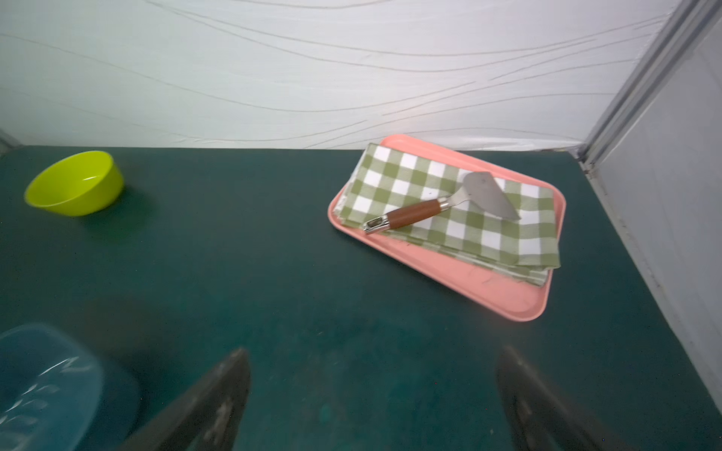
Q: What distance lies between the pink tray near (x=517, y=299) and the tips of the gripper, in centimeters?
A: 28.1cm.
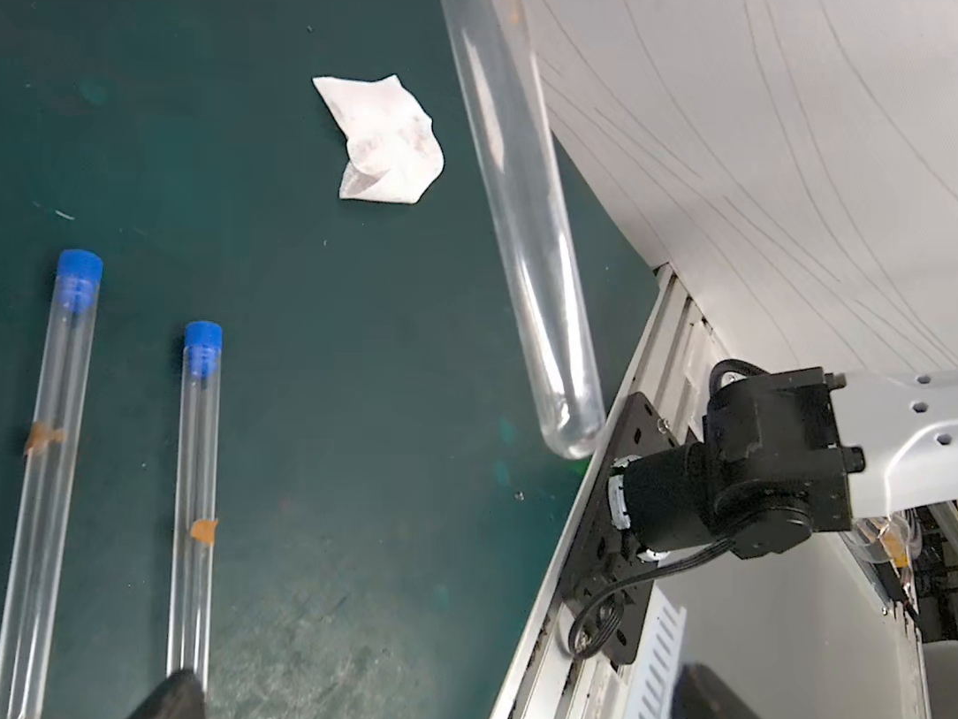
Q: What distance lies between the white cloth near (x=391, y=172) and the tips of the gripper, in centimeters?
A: 33.3cm.
